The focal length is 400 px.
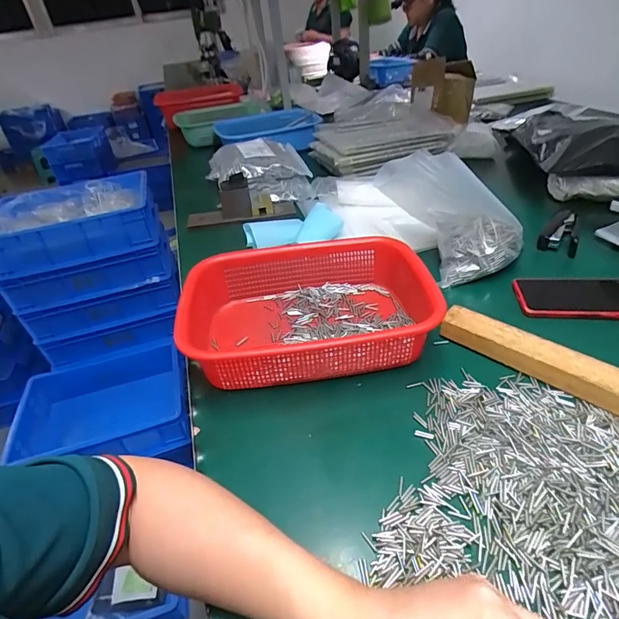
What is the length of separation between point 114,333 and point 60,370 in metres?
0.19

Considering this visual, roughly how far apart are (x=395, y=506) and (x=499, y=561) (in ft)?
0.27

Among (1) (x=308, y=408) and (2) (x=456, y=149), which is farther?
(2) (x=456, y=149)

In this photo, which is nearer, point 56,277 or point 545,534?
point 545,534

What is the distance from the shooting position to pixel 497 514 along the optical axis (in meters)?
0.32

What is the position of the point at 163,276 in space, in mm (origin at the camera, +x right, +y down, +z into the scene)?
(-400, -91, 1108)

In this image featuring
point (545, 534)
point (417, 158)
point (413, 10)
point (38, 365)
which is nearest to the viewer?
point (545, 534)

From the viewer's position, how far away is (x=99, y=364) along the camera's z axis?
46.20 inches

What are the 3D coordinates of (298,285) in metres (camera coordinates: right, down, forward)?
(-0.016, -0.034, 0.577)

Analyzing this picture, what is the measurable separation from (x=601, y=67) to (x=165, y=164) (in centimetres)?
219.3

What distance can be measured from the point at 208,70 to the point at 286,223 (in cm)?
210.9

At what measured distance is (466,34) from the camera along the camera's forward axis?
1995 millimetres

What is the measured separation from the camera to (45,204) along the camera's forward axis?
1.11 meters

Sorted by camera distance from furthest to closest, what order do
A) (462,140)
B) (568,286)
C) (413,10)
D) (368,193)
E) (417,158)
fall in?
1. (413,10)
2. (462,140)
3. (368,193)
4. (568,286)
5. (417,158)

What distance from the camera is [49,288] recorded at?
3.364ft

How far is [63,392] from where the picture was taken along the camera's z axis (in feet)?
3.82

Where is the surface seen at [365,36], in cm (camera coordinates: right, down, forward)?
(18.6, -90.3, 133.8)

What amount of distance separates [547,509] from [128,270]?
1035 millimetres

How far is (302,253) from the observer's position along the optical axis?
553 mm

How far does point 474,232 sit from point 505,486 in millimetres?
348

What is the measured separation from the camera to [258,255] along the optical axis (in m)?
0.56

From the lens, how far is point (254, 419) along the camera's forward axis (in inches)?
16.53

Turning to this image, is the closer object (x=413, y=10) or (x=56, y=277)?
(x=56, y=277)
